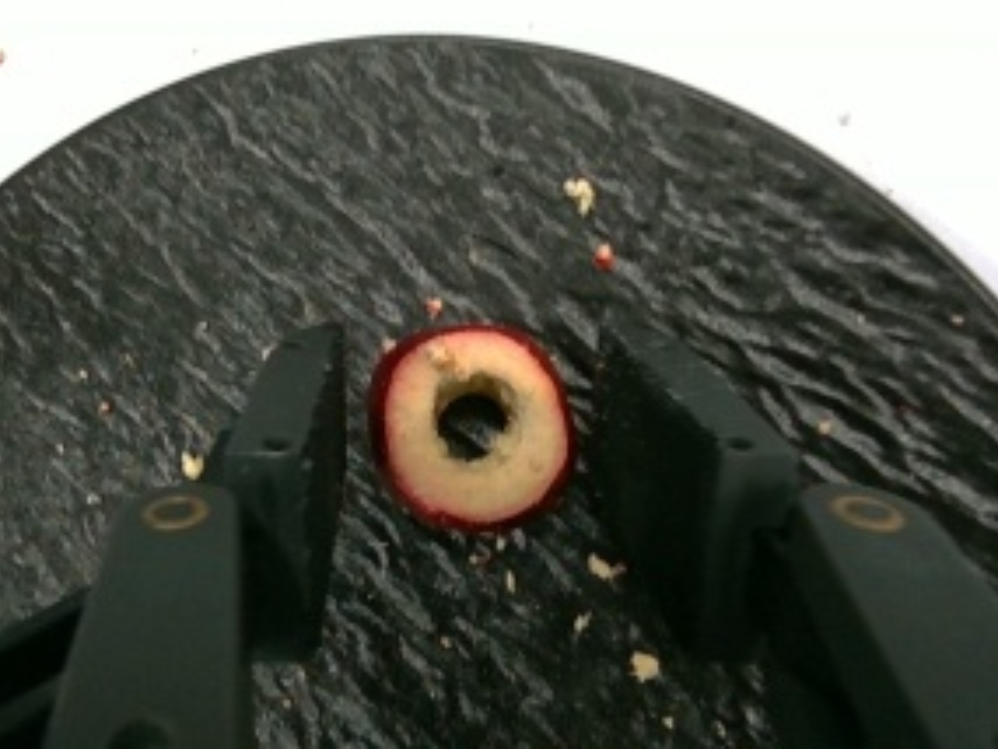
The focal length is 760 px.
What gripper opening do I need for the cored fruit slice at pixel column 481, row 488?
I'd say 2.6cm.
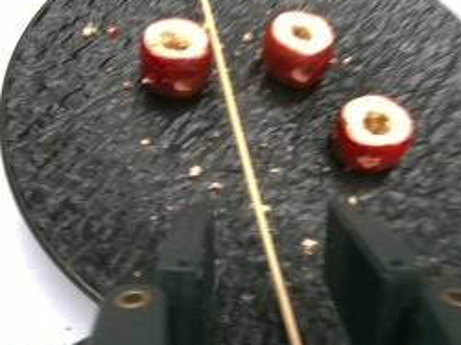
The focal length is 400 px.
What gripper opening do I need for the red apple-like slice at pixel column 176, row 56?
I'd say 2.7cm.
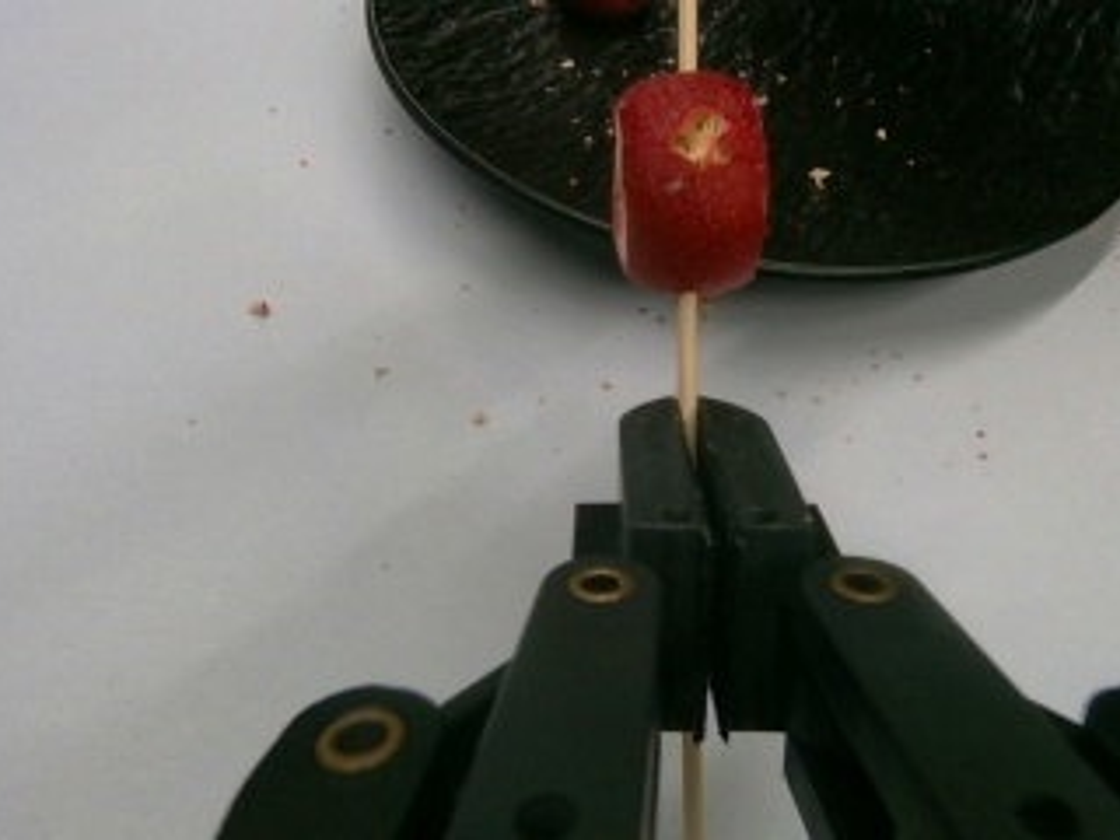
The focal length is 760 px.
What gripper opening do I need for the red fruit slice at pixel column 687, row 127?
I'd say 1.7cm.
